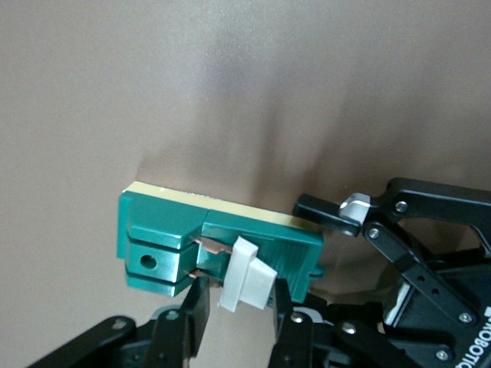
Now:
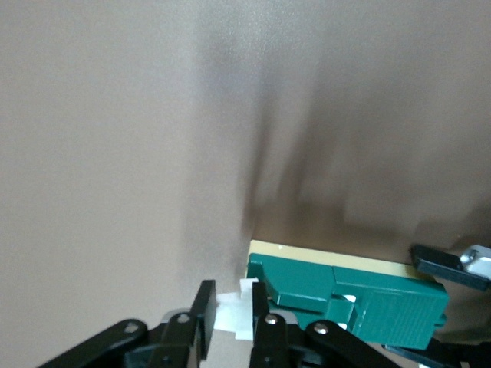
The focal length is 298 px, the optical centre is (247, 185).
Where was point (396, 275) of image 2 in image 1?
[276, 223]
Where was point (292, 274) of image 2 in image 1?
[159, 212]
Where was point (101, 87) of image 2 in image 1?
out of view
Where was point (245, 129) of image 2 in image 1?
[120, 54]
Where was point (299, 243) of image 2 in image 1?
[183, 187]
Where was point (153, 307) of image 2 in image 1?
[38, 254]
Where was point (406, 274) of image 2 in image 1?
[288, 224]
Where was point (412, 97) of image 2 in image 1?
[290, 27]
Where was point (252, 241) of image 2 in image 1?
[134, 182]
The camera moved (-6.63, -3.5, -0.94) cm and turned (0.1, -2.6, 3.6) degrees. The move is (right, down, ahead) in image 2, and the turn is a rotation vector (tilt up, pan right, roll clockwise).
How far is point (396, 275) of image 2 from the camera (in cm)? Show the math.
Same point in image 1: (276, 223)
Lens distortion: small
Corrected for the turn = (276, 223) rotated by (-0.1, 2.6, -3.6) degrees = (292, 221)
Parallax in x = 292 - 396 = -104 px
Pixels from centre = 292 - 247 = 45 px
Depth = (focal length * move right - pixels from centre * move ahead) / parallax = (298 * (-6.63) - 45 * (-0.94)) / (-104) = (-1975.74 - (-42.3)) / (-104) = -1933.44 / (-104) = 18.6 cm
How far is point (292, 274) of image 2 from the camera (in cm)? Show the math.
Same point in image 1: (159, 212)
Lens distortion: small
Corrected for the turn = (159, 212) rotated by (-0.1, 2.6, -3.6) degrees = (175, 217)
Parallax in x = 175 - 292 = -117 px
Pixels from centre = 175 - 247 = -72 px
Depth = (focal length * move right - pixels from centre * move ahead) / parallax = (298 * (-6.63) - (-72) * (-0.94)) / (-117) = (-1975.74 - 67.68) / (-117) = -2043.42 / (-117) = 17.5 cm
